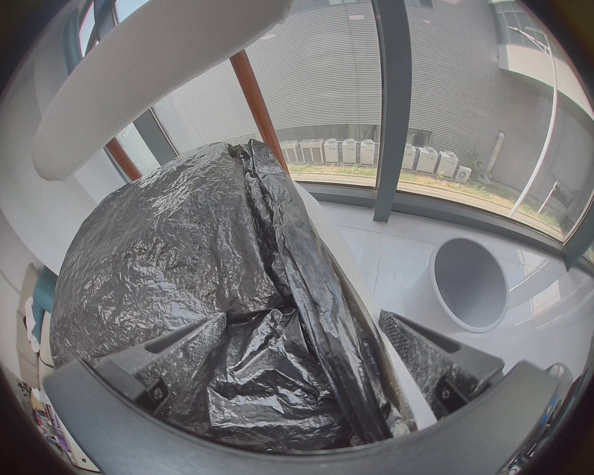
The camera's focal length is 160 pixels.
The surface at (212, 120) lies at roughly 722 millimeters from the camera.
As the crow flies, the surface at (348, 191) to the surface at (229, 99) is 762 millimeters.
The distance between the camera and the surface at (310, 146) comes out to 678 millimeters.
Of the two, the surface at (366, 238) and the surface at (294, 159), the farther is the surface at (294, 159).
